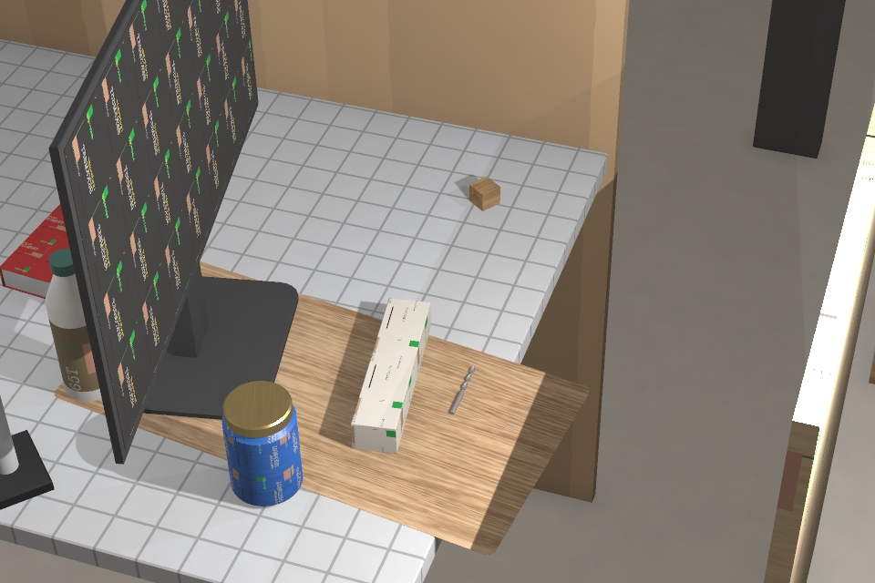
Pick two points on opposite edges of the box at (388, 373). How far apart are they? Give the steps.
Physical span ~ 5.3 cm
Opposite edges: (367, 368), (415, 381)
Span in pixels = sqrt((415 - 367)**2 + (381 - 368)**2) = 50 px
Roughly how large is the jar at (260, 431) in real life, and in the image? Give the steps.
Physical span ~ 12.7 cm
Opposite edges: (253, 382), (271, 505)
Span in pixels = sqrt((271 - 253)**2 + (505 - 382)**2) = 124 px
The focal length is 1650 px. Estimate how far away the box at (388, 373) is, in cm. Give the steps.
Distance = focal length * physical span / span in pixels = 1650 * 5.3 / 50 = 174.9 cm
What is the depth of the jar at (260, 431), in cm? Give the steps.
Distance = focal length * physical span / span in pixels = 1650 * 12.7 / 124 = 169.0 cm
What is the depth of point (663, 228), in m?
3.040
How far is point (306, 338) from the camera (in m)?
1.854
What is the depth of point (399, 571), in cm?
160.2
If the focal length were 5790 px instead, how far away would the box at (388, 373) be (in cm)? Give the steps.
Distance = focal length * physical span / span in pixels = 5790 * 5.3 / 50 = 613.7 cm
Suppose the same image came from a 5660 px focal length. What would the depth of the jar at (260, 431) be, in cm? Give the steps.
Distance = focal length * physical span / span in pixels = 5660 * 12.7 / 124 = 579.7 cm
